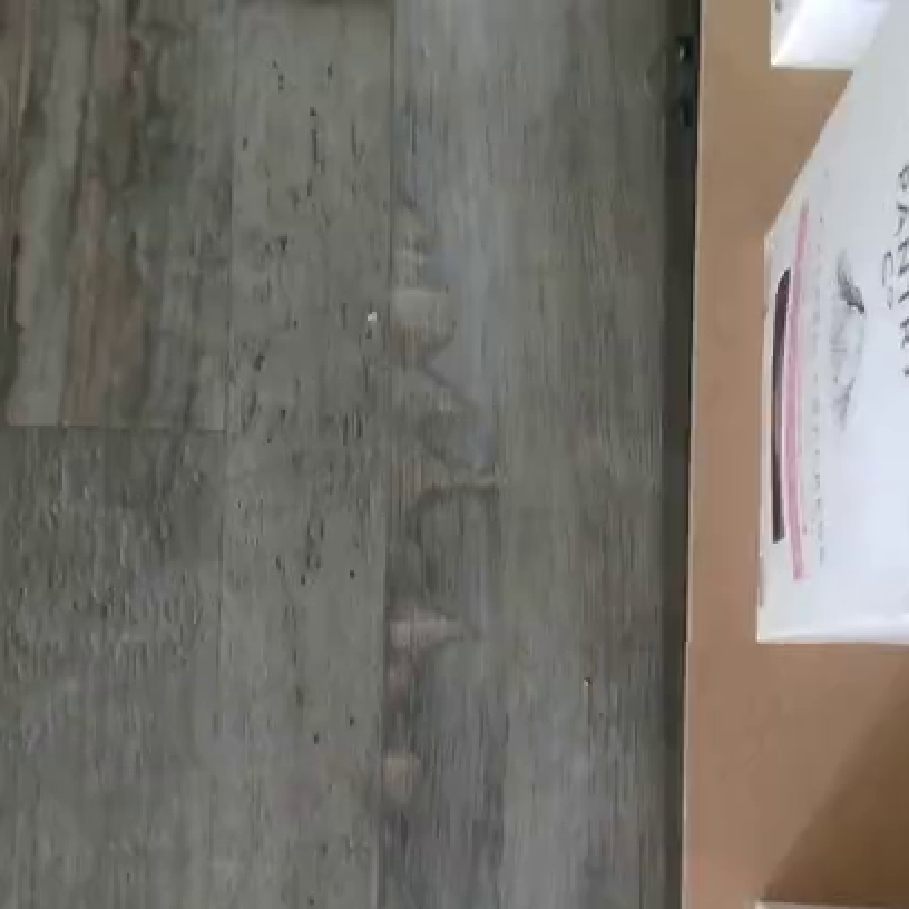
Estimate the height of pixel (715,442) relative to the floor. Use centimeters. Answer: 6.8 cm.
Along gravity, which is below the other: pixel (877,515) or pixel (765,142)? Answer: Pixel (765,142).
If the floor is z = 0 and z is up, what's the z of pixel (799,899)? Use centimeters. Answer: 7.0 cm.
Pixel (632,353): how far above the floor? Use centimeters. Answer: 0.0 cm.
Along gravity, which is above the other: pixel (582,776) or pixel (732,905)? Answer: Pixel (732,905).
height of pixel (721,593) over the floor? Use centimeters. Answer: 6.8 cm.
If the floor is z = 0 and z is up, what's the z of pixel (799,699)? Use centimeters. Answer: 7.0 cm.
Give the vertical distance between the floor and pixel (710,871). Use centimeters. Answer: 6.9 cm.
